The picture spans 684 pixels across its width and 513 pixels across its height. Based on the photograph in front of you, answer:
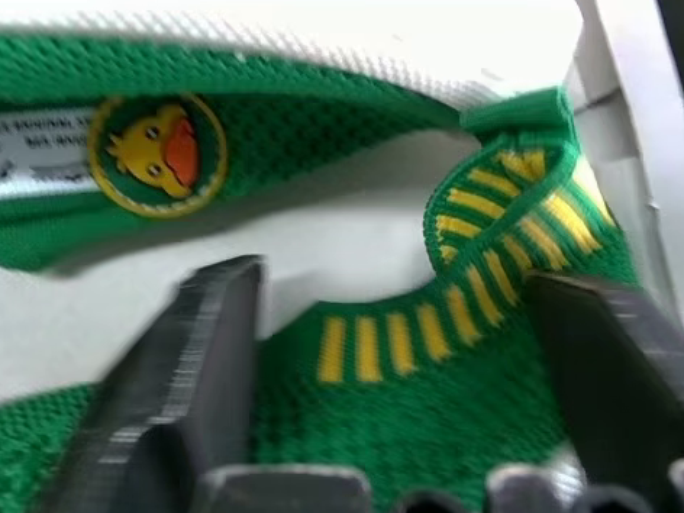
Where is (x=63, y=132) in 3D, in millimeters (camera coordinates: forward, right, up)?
(113, -54, 24)

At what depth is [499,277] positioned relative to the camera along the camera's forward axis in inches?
4.24

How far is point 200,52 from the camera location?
3.19 inches

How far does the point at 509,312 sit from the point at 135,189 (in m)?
0.077

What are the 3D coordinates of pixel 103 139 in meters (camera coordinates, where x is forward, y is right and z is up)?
(0.114, -0.047, 0.023)

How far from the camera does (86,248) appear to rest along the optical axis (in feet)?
0.398

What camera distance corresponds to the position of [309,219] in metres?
0.133

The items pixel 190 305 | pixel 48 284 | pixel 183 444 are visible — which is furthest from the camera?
pixel 48 284

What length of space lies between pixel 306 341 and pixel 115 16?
6.8cm

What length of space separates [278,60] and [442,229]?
5.1 centimetres

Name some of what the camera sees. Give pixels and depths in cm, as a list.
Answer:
- round duck badge (160,151): 11.6 cm

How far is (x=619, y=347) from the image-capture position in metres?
0.072

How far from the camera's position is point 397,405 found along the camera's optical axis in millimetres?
100

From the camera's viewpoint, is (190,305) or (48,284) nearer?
(190,305)

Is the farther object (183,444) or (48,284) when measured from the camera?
(48,284)

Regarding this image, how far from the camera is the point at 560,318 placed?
92 mm

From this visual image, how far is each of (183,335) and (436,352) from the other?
51mm

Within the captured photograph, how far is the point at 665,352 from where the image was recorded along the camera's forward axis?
6.8 centimetres
